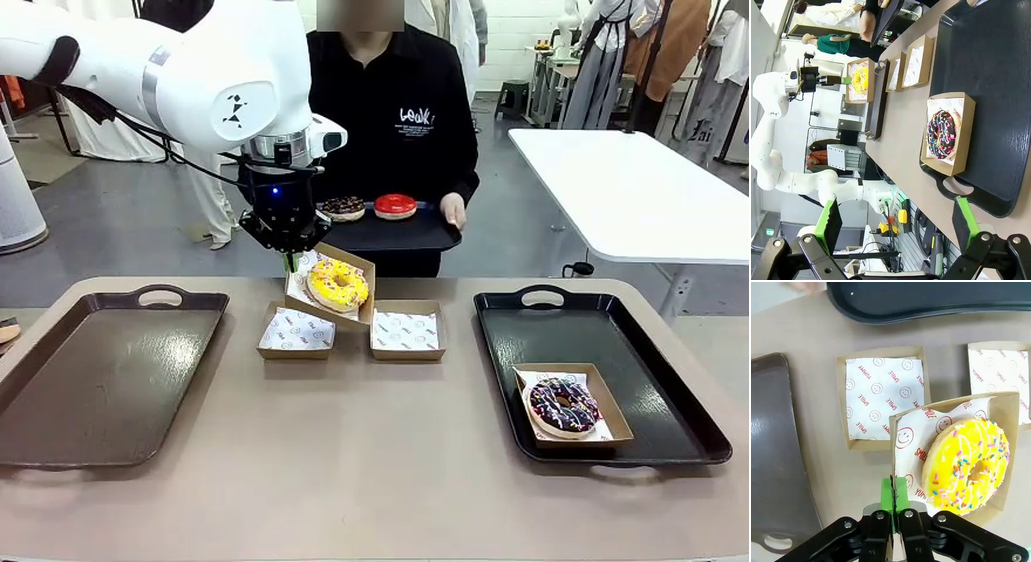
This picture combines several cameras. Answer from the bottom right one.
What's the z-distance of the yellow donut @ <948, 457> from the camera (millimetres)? About 160 mm.
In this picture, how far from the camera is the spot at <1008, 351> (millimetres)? 308 mm, roughly.
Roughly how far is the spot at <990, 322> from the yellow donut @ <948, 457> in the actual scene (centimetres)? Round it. Just about 27 cm.
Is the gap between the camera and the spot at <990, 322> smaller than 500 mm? Yes
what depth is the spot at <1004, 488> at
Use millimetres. The depth is 203 mm.
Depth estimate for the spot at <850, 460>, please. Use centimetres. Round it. Estimated at 35 cm.
